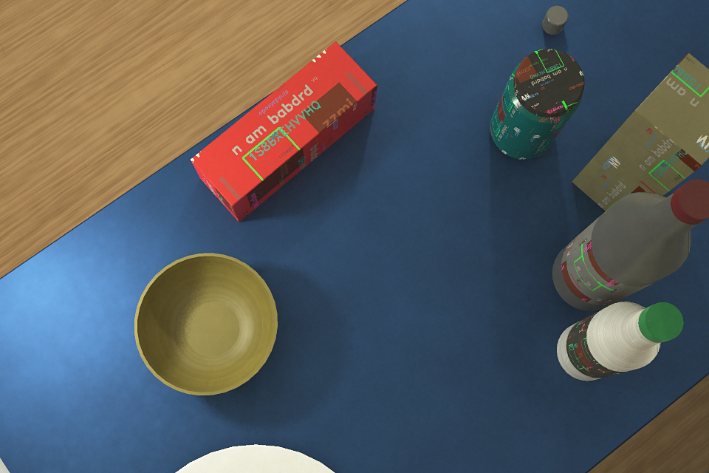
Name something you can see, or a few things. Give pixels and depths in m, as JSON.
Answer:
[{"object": "box", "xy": [286, 131], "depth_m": 0.915}]

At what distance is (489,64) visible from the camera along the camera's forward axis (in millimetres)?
1007

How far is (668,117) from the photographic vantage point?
2.522 ft

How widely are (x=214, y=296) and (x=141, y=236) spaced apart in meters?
0.10

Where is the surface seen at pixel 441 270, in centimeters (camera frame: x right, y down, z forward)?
(9.1, 3.5, 95.4)

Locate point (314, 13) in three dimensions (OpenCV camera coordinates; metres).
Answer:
(-0.074, -0.415, 1.701)

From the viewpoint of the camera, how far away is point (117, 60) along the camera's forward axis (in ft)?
5.49

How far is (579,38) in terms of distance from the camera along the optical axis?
101.6 centimetres

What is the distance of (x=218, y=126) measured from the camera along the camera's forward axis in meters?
1.65

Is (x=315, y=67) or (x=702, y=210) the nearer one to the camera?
(x=702, y=210)

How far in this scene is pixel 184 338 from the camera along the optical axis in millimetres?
929

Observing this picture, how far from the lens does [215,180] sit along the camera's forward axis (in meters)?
0.90

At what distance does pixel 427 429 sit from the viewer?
3.009 ft

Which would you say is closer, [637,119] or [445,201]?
[637,119]

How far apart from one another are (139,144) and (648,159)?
3.448 ft

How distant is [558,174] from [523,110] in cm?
13.8

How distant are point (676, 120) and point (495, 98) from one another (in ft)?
0.86

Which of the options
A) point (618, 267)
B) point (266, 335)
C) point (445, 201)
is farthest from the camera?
point (445, 201)
